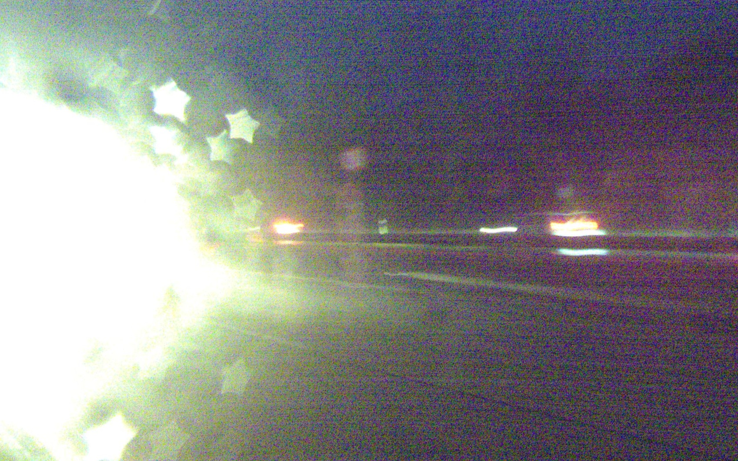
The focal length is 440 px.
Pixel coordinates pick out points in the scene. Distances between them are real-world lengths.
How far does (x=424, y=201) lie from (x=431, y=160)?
323 cm

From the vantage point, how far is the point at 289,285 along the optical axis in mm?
10795

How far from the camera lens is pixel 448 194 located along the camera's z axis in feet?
109

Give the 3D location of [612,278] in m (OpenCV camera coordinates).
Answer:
(4.40, 0.84, 7.94)

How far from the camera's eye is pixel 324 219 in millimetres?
37928

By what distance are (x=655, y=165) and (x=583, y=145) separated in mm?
10244

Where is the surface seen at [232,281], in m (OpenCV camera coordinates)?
(-3.61, 1.32, 11.64)

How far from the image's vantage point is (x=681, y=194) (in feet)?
70.6

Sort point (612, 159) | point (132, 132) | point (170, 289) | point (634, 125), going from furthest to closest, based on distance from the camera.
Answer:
point (132, 132), point (634, 125), point (612, 159), point (170, 289)

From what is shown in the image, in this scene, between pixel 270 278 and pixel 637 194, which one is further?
pixel 637 194

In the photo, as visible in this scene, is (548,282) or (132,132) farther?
(132,132)

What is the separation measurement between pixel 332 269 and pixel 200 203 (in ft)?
165

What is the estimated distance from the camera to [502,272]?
9.29 m

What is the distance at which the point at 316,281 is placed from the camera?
38.2 ft

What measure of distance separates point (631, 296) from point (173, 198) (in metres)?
63.9

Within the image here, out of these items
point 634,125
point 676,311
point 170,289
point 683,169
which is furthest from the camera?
point 634,125

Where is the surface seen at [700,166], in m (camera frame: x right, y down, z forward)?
(16.61, -3.12, 21.83)

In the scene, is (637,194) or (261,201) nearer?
(637,194)

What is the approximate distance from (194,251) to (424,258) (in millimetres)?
11173

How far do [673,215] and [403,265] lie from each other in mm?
19315

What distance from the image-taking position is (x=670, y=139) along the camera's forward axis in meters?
27.3

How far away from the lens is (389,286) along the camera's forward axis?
10.1 m

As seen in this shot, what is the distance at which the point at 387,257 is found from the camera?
10.8 m
